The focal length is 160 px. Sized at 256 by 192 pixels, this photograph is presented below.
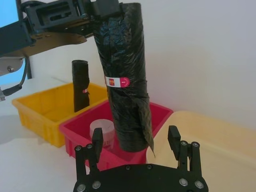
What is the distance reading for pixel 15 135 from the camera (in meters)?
0.37

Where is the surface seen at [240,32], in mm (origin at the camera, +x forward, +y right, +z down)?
(350, 251, -144)

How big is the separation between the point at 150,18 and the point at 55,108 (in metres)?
0.39

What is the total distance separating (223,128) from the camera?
1.260 ft

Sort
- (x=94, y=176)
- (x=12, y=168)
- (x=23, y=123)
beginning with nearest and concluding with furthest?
(x=94, y=176), (x=12, y=168), (x=23, y=123)

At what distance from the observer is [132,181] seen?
103mm

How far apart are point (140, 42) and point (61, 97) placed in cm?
41.4

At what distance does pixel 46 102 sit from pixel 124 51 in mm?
397

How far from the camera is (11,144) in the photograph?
0.35 meters

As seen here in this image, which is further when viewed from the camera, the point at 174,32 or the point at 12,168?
the point at 174,32

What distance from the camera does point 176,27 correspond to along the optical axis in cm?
40.9

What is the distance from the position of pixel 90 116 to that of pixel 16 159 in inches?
6.65

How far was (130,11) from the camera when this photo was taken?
0.456 ft

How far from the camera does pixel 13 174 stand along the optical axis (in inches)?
11.46

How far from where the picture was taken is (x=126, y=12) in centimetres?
13.9

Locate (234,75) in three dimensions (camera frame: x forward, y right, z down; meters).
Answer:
(0.382, 0.259, -0.051)
